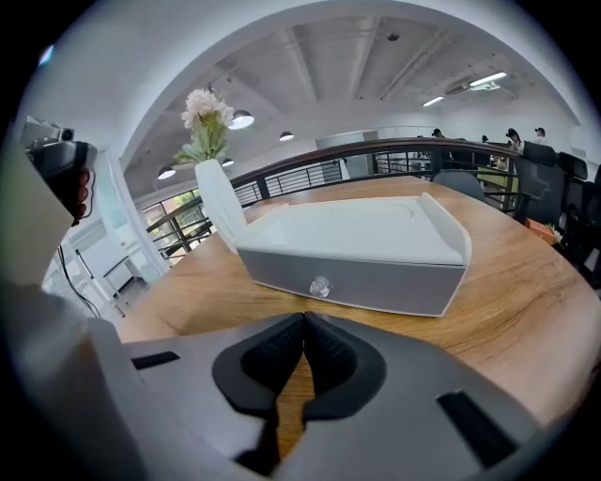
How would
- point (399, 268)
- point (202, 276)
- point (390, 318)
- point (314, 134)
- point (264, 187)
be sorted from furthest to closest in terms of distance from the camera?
point (314, 134) → point (264, 187) → point (202, 276) → point (390, 318) → point (399, 268)

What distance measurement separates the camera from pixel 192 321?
17.4 cm

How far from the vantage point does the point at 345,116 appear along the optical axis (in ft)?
12.99

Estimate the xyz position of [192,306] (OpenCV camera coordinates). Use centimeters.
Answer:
(-19.7, 11.4, 20.4)

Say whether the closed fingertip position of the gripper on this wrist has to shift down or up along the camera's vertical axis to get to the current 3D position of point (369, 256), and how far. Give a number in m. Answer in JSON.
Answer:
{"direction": "up", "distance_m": 0.042}

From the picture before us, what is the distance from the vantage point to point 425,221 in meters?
0.12

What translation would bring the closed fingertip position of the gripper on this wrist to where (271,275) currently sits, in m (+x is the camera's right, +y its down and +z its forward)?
(-0.033, -0.009, 0.078)

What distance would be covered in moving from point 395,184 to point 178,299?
35.79 inches

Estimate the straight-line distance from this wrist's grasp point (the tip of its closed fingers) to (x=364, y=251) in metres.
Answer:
0.08

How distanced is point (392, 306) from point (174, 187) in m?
6.43

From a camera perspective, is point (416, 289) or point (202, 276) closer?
point (416, 289)

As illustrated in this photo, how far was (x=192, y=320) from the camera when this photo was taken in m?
0.18

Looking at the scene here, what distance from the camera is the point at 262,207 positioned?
2.622 feet

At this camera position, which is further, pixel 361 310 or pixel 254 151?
pixel 254 151

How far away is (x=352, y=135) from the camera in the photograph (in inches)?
180.65

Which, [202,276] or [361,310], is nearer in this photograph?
[361,310]

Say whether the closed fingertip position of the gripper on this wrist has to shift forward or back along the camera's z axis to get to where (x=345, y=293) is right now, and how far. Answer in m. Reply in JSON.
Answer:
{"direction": "forward", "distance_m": 0.035}

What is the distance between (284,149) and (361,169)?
298.1cm

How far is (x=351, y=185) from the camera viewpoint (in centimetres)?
76.3

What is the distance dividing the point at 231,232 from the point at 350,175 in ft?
17.74

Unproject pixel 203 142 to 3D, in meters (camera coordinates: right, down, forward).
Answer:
(-0.196, -0.200, 0.214)

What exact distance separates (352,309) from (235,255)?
299 mm

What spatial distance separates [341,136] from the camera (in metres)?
4.64

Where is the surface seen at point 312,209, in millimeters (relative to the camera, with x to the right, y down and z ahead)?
(17, -57, 233)

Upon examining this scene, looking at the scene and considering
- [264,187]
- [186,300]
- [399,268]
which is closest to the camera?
[399,268]

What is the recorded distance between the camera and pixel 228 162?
16.147 ft

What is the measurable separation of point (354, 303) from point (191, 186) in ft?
22.03
